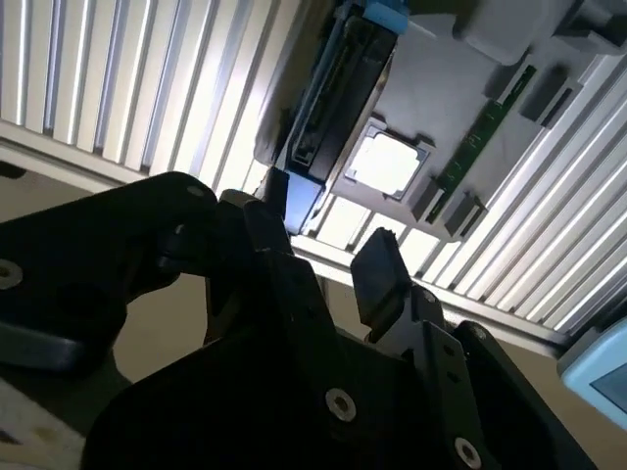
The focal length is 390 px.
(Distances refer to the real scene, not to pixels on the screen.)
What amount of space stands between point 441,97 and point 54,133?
12.49 inches

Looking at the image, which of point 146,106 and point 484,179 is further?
point 484,179

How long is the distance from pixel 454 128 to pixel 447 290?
6.82 inches

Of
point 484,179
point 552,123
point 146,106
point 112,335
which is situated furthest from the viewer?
point 484,179

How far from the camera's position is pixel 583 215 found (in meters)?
0.360

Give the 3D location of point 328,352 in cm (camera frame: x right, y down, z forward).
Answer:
(0.3, 2.1, 7.1)

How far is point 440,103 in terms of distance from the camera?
0.988ft

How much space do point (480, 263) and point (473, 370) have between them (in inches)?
12.24

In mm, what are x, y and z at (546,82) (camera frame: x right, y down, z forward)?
(175, -118, 289)

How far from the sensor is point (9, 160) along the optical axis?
33.0 cm

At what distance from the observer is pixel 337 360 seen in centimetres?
7.1

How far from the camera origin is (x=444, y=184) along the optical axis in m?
0.322

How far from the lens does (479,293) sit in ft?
1.333

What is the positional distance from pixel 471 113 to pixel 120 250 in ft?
0.987

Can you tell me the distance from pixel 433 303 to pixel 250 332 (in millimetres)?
61

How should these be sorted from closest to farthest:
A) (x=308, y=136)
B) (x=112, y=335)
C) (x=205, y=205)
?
(x=112, y=335), (x=205, y=205), (x=308, y=136)

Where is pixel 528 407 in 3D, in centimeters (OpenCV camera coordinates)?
(4.9, 3.9, 8.8)

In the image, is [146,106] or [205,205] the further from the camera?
[146,106]

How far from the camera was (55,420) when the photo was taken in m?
0.054

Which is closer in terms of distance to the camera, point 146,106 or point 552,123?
point 552,123

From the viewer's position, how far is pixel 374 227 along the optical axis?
366 mm

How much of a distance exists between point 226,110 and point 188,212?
0.243 metres

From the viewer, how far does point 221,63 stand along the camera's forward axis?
0.293 meters
